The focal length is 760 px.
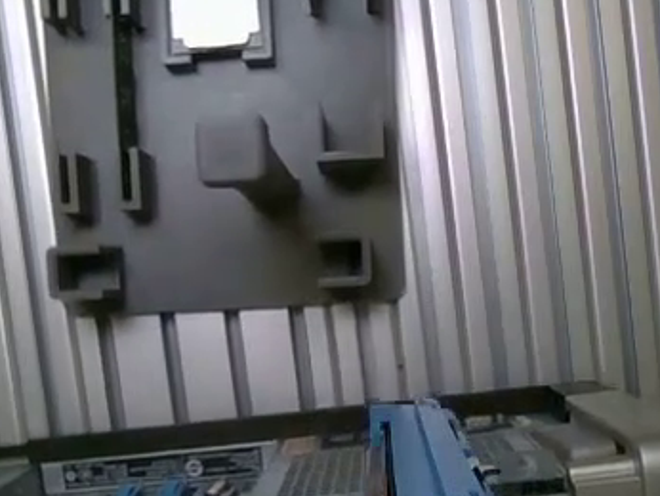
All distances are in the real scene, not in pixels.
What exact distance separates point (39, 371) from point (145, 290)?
0.082 meters

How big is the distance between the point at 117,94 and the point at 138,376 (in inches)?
6.46

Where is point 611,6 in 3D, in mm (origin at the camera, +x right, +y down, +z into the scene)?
(168, -143, 460)

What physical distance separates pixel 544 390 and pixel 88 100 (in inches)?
12.42

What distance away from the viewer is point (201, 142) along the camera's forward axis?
32.0 centimetres

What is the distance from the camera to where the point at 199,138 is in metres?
0.321

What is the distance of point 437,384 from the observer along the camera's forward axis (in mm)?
446

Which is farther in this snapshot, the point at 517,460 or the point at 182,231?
the point at 182,231

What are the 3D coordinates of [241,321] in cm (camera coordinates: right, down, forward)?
(-5.3, 4.5, 45.5)

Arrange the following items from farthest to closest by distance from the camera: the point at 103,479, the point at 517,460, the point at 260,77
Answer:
the point at 260,77 → the point at 103,479 → the point at 517,460

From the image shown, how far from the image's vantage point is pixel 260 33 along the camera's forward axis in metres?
0.451

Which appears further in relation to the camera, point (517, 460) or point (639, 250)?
point (639, 250)

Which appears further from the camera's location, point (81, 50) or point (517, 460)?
point (81, 50)

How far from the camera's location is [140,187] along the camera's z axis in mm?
438

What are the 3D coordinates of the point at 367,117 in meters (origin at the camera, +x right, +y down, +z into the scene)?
(0.022, -0.075, 0.453)

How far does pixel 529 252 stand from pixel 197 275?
0.649 feet

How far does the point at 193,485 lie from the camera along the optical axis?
13.39 inches

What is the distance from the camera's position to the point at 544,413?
1.364 feet

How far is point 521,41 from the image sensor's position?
46.1 centimetres

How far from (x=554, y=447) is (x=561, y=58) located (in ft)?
0.796

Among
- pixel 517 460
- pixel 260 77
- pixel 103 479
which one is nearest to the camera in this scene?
pixel 517 460

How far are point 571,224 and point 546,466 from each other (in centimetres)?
18.2

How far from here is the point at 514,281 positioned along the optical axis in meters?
0.449
